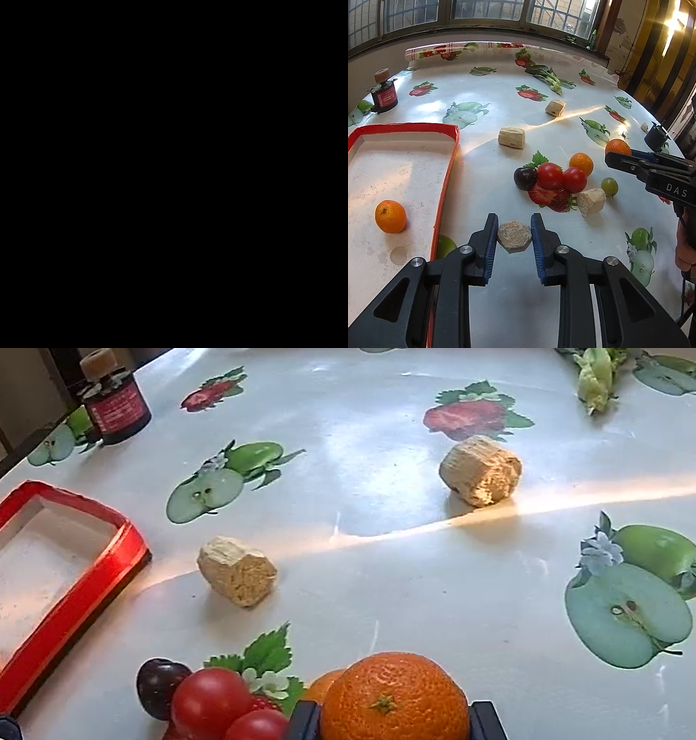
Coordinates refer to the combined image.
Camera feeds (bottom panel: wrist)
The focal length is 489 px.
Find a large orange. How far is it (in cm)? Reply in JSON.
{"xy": [393, 723], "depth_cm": 10.5}
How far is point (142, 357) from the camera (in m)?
1.858
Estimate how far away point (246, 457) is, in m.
0.332
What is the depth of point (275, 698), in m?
0.199
